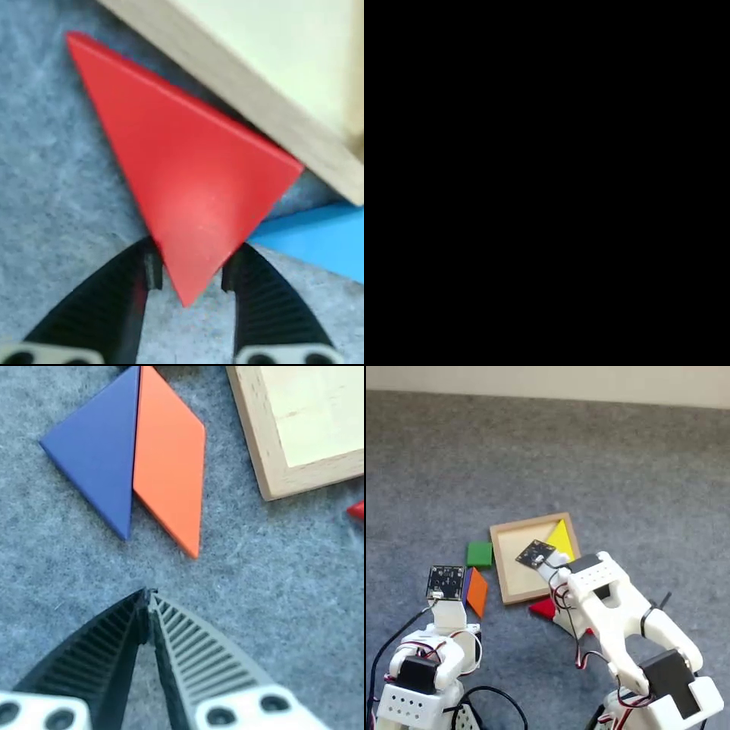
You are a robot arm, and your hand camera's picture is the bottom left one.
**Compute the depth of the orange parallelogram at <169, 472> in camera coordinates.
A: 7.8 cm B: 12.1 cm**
B: 12.1 cm

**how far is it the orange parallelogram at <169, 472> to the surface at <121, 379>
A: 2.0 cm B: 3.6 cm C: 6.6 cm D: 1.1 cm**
B: 3.6 cm

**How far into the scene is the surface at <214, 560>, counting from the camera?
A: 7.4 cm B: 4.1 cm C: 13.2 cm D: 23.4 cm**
C: 13.2 cm

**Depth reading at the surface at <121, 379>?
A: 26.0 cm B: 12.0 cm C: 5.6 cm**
B: 12.0 cm

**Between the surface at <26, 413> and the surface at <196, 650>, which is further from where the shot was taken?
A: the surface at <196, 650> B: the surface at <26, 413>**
B: the surface at <26, 413>

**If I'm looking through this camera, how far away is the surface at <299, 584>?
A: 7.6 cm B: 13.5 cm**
B: 13.5 cm

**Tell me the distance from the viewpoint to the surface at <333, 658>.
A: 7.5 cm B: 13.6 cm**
B: 13.6 cm

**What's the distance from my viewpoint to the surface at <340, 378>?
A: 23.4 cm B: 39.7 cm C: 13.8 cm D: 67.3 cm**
C: 13.8 cm

